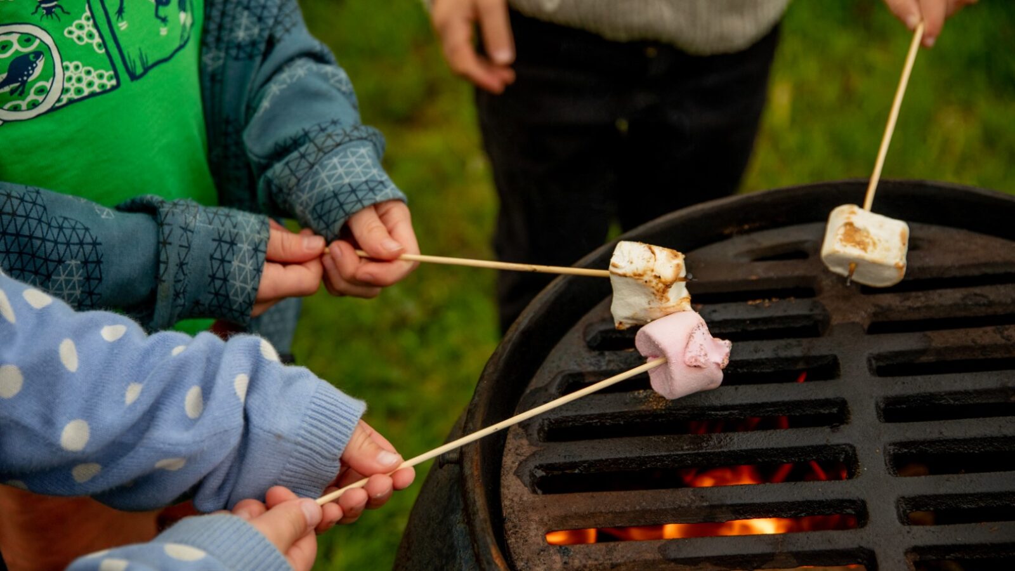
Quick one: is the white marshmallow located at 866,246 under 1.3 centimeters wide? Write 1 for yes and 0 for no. 0
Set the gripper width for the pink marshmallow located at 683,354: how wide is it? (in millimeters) It's about 34 millimeters across.
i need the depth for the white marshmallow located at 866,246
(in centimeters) Estimated at 50.8 centimeters.
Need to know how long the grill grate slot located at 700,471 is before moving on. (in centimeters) It's 14.5 centimeters long.
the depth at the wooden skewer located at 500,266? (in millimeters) Maybe 527 millimeters.
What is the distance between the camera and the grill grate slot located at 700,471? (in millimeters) Depth: 536 millimeters.
